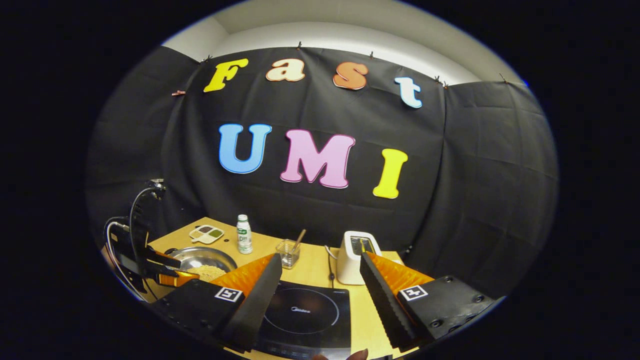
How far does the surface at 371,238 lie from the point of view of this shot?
0.596 m
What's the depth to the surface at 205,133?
0.767 m
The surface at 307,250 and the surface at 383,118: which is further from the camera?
The surface at 383,118
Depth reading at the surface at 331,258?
0.666 m
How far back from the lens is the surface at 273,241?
0.743 m
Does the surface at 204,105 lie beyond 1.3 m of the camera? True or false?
False
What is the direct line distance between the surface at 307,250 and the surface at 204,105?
1.184 m
